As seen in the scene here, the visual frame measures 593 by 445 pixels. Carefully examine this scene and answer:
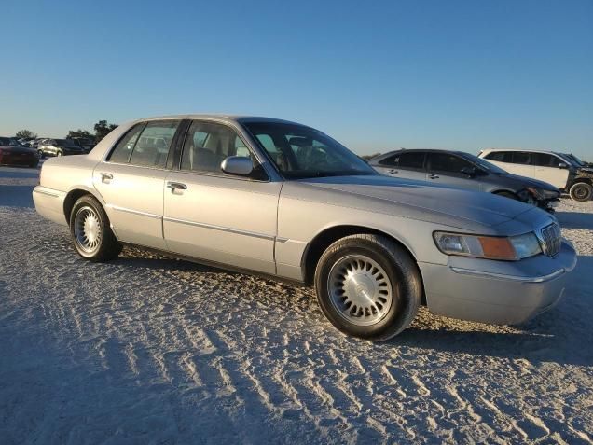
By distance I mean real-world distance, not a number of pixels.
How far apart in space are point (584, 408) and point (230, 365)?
188 centimetres

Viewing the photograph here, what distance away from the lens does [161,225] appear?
168 inches

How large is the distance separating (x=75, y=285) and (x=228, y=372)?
2.17m

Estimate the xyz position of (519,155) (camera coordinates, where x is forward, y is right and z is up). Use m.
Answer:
(16.14, 7.27, 2.19)

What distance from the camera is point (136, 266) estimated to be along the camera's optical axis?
195 inches

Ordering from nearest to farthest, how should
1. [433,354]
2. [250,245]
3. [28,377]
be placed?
[28,377] < [433,354] < [250,245]

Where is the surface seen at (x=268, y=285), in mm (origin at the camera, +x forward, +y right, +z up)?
(4482, -248, -564)

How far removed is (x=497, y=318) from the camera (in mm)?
3002

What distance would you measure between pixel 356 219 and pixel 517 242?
100 centimetres

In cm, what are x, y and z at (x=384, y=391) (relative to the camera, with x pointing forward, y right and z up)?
(262, 47, -89)

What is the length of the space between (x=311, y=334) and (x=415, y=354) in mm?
698

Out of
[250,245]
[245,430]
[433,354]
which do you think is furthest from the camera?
[250,245]

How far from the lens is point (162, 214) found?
4.25 meters

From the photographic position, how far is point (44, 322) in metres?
3.37

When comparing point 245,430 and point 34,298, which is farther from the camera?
point 34,298

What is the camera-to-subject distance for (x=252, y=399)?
8.09 ft

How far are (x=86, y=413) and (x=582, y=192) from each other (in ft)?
58.8

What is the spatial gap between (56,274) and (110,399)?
256 cm

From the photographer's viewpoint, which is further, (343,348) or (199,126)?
(199,126)

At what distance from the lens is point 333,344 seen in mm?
3217

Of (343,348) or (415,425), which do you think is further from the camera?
(343,348)

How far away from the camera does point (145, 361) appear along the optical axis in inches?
112

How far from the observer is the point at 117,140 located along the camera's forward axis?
16.2ft
